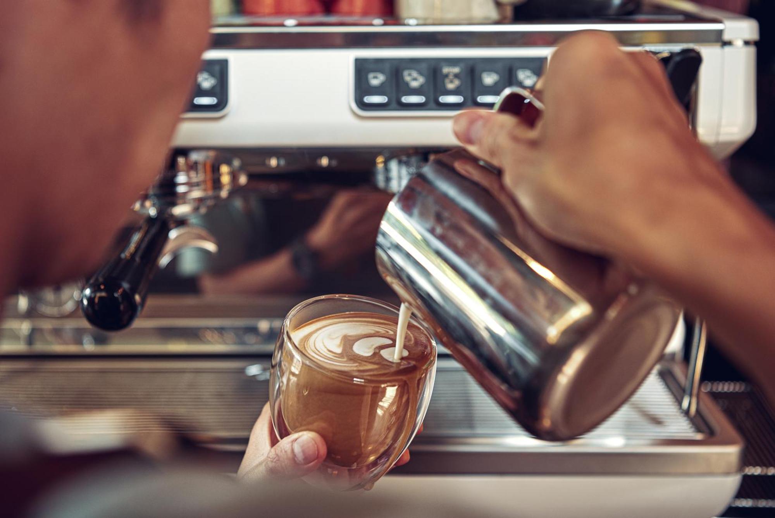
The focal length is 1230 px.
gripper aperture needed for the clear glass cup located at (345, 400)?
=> ~8.5 cm
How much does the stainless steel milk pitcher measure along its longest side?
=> ~12.5 cm
